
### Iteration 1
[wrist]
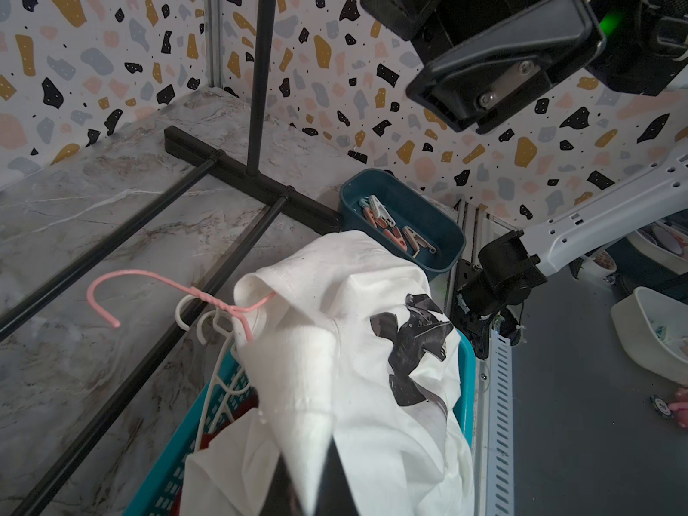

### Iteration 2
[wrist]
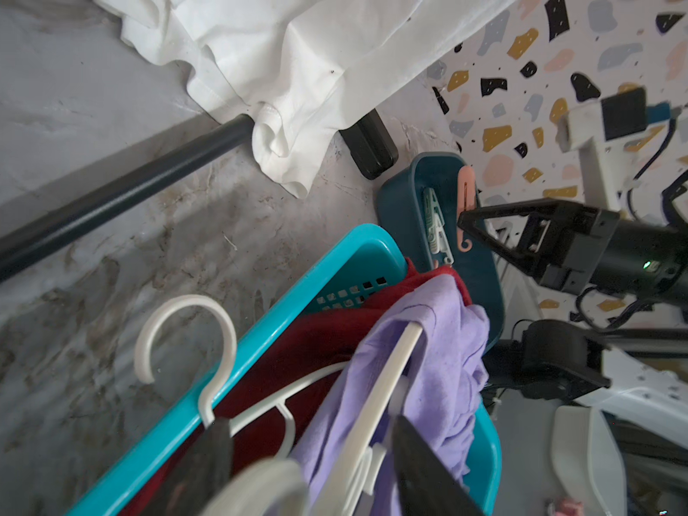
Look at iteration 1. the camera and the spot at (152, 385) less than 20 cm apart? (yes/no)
No
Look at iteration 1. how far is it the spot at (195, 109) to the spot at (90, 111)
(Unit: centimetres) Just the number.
21.9
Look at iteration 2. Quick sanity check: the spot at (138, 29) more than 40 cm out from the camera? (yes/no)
No
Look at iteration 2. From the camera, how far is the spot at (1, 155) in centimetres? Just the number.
15.7
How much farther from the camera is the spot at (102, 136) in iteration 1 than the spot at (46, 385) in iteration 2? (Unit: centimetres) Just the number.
38.6
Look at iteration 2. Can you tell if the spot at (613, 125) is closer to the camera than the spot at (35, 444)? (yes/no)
No
